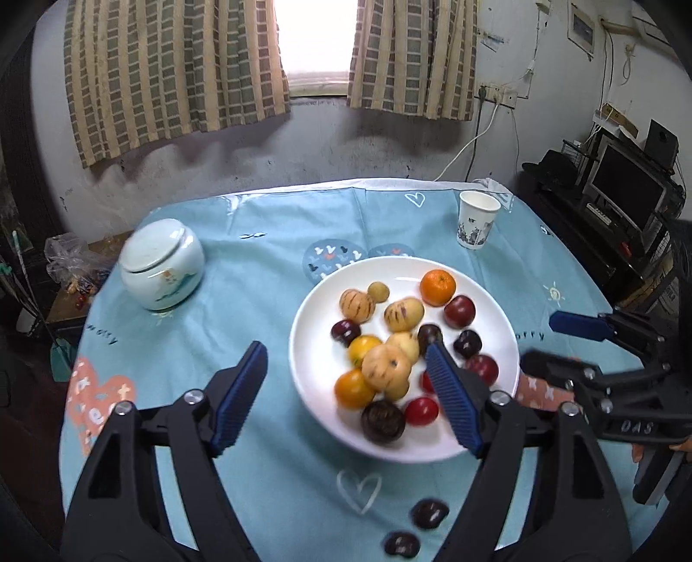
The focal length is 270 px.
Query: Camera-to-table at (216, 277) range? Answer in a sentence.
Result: It's about 35.8 cm away.
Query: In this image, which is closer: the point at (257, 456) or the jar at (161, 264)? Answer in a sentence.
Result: I'd say the point at (257, 456).
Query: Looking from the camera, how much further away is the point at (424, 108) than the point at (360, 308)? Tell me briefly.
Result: Something like 41.1 cm.
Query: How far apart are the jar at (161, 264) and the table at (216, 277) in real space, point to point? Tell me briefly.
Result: Close to 9.3 cm.
